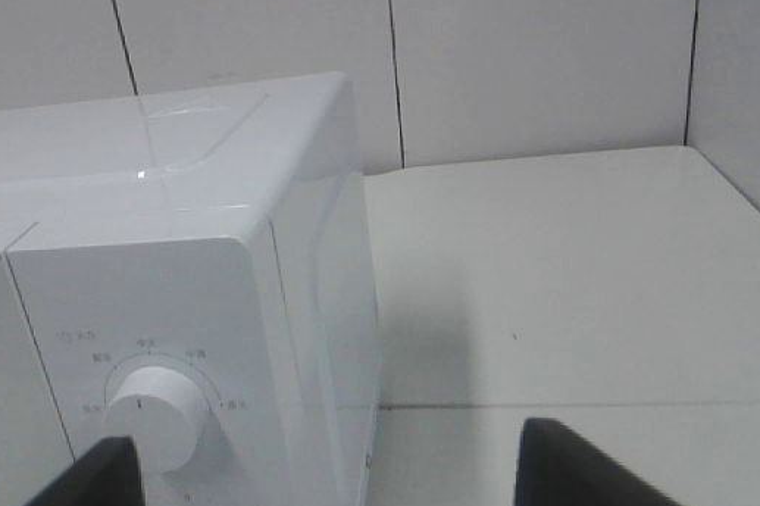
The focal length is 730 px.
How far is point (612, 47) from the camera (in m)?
0.89
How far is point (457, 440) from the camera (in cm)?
51.8
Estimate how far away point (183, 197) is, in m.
0.29
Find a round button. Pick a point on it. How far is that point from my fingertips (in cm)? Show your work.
Where the fingertips would meet: at (314, 479), depth ≈ 12.0 cm
Round button: at (158, 408), depth ≈ 26.8 cm
Forward = object depth - fingertip depth = 26.8 - 12.0 = 14.8 cm
Right of the fingertips ≈ -5.7 cm
Down from the fingertips ≈ 1.2 cm
Straight-line distance = √(forward² + right² + down²) = √(14.8² + (-5.7)² + 1.2²) = 15.9 cm
